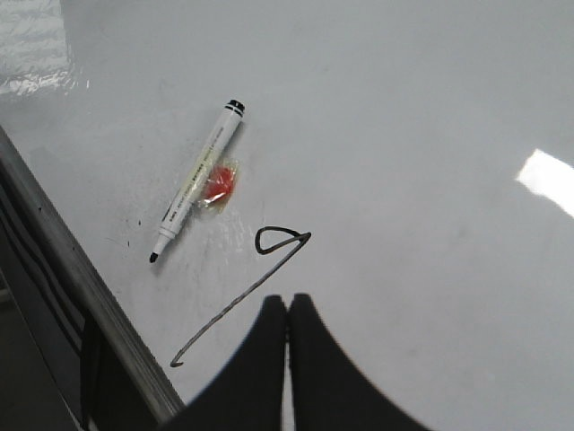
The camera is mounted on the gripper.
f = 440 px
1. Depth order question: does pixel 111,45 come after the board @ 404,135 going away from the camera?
yes
